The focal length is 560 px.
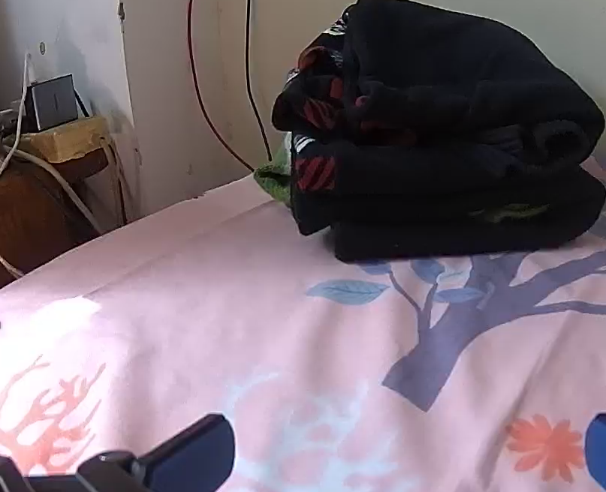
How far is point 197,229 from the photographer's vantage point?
1.292 ft

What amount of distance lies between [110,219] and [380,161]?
0.616 m

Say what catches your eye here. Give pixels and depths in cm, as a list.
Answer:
- pink bedsheet (253, 344): 25.4 cm

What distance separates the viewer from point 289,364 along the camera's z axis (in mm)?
236

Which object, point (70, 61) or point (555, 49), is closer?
point (555, 49)

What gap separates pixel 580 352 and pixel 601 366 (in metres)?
0.013

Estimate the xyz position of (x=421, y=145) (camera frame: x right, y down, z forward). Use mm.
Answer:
(75, -66, 353)

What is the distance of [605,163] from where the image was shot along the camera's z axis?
1.421ft

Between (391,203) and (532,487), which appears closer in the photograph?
(532,487)

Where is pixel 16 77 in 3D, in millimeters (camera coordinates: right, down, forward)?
(-587, -338, 983)

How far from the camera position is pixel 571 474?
156 mm

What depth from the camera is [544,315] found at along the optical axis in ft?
0.799

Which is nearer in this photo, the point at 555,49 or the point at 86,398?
the point at 86,398

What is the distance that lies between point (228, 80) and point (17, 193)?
0.348 meters

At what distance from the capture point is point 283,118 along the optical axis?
15.89 inches

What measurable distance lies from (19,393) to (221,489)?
0.130 metres

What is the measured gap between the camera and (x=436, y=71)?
1.398 ft

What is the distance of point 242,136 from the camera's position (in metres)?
0.824
